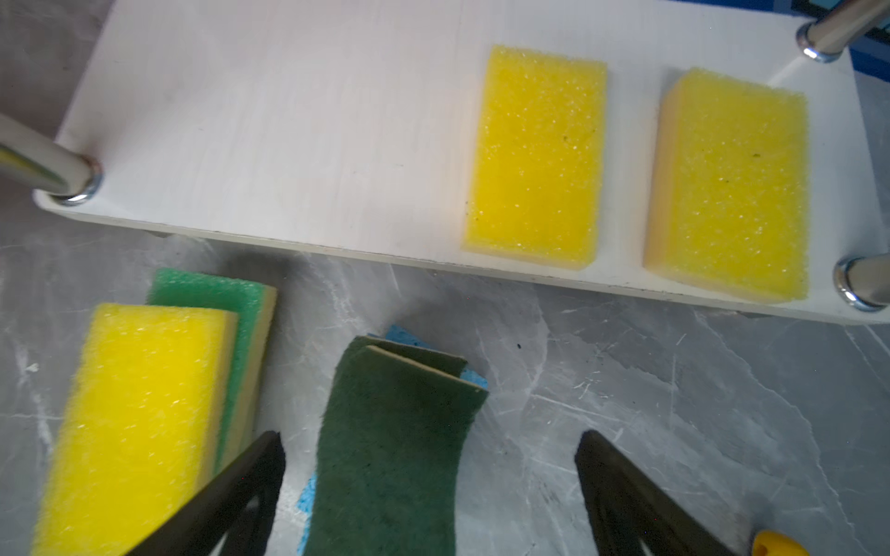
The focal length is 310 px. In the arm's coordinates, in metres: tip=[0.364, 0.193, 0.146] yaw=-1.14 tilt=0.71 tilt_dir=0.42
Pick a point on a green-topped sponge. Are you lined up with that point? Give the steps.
Green-topped sponge: pixel (400, 412)
Where the gripper would land if lowered straight down: (430, 414)
Error right in the picture ~ -0.014 m
Error up in the picture ~ 0.001 m
Picture right, in the arm's axes = (cos(yaw), sin(yaw)) = (cos(-1.14), sin(-1.14)) = (0.418, -0.909)
Picture up, in the arm's axes = (-sin(yaw), cos(yaw)) = (0.909, 0.418)
Move = error right * picture right + error up * picture up = -0.014 * (0.418, -0.909) + 0.001 * (0.909, 0.418) = (-0.005, 0.013) m
New position = tip + move = (0.364, 0.193) + (-0.005, 0.013) = (0.359, 0.206) m
Distance to move = sqrt((-0.005)**2 + 0.013**2) = 0.014 m
Lined up (within 0.02 m)? 0.014 < 0.02, so yes
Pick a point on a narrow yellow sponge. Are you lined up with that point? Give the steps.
Narrow yellow sponge: pixel (134, 456)
Where the gripper would land if lowered straight down: (430, 414)
Error right in the picture ~ -0.147 m
Error up in the picture ~ -0.020 m
Picture right, in the arm's axes = (cos(yaw), sin(yaw)) = (cos(-1.14), sin(-1.14)) = (0.418, -0.909)
Picture up, in the arm's axes = (-sin(yaw), cos(yaw)) = (0.909, 0.418)
Move = error right * picture right + error up * picture up = -0.147 * (0.418, -0.909) + (-0.020) * (0.909, 0.418) = (-0.080, 0.125) m
New position = tip + move = (0.364, 0.193) + (-0.080, 0.125) = (0.284, 0.318) m
Distance to move = sqrt((-0.080)**2 + 0.125**2) = 0.148 m
Lined up (within 0.02 m)? 0.148 >= 0.02, so no
